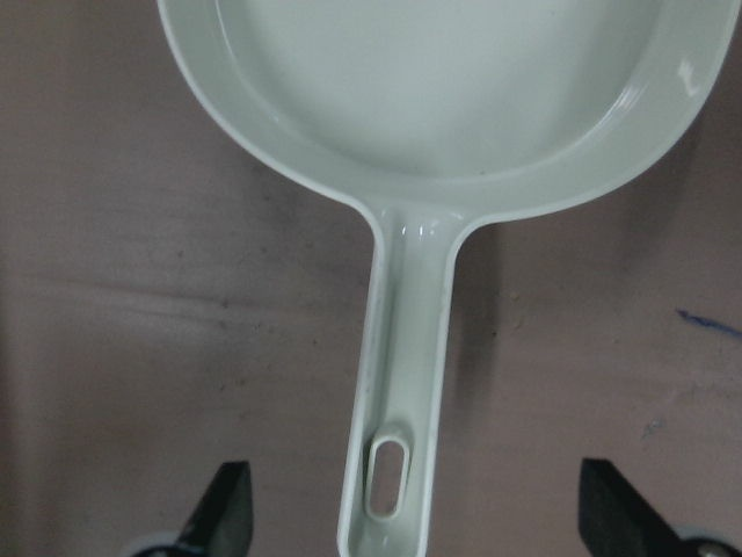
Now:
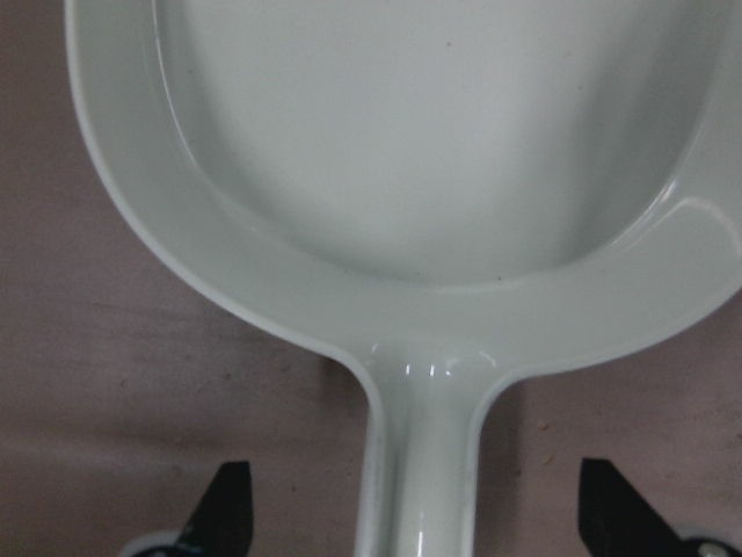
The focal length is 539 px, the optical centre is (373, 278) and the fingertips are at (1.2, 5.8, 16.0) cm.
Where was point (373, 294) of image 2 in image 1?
[382, 182]
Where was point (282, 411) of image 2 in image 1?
[306, 279]
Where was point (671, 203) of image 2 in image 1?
[627, 106]
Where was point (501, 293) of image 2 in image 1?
[482, 183]
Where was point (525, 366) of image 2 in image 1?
[489, 219]
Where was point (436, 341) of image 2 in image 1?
[426, 208]
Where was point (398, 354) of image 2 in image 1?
[397, 216]
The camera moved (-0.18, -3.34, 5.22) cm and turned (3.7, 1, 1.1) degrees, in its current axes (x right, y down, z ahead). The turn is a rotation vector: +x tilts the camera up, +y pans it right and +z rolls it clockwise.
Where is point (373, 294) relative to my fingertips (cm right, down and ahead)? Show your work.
Match in image 1: (382, 182)
Lens distortion: small
Corrected for the turn = (382, 182) rotated by (-3.7, -1, -1.1) degrees = (371, 217)
Parallax in y = 217 - 294 = -77 px
Pixels from centre = 217 - 278 = -61 px
Depth = (focal length × move down - pixels from centre × move ahead) / parallax = (539 × (-3.34) - (-61) × 5.22) / (-77) = (-1800.26 - (-318.42)) / (-77) = -1481.84 / (-77) = 19.2 cm
Right of the camera = (x - centre x) × depth / focal length = (373 - 373) × 19.2 / 539 = 0.0 cm
Down from the camera = (y - centre y) × depth / focal length = (294 - 278) × 19.2 / 539 = 0.6 cm
From the fingertips = (right, down, depth) - fingertips = (0.0, 0.6, 19.2) - (1.2, 5.8, 16.0) = (-1.2, -5.2, 3.2) cm
Between the fingers? no
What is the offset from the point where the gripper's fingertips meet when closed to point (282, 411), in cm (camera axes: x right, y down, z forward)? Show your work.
Match in image 1: (306, 279)
Lens distortion: small
Corrected for the turn = (306, 279) rotated by (-3.7, -1, -1.1) degrees = (297, 315)
Parallax in y = 315 - 411 = -96 px
Pixels from centre = 315 - 278 = 37 px
Depth = (focal length × move down - pixels from centre × move ahead) / parallax = (539 × (-3.34) - 37 × 5.22) / (-96) = (-1800.26 - 193.14) / (-96) = -1993.4 / (-96) = 20.8 cm
Right of the camera = (x - centre x) × depth / focal length = (282 - 373) × 20.8 / 539 = -3.5 cm
Down from the camera = (y - centre y) × depth / focal length = (411 - 278) × 20.8 / 539 = 5.1 cm
From the fingertips = (right, down, depth) - fingertips = (-3.5, 5.1, 20.8) - (1.2, 5.8, 16.0) = (-4.7, -0.7, 4.8) cm
Between the fingers? no
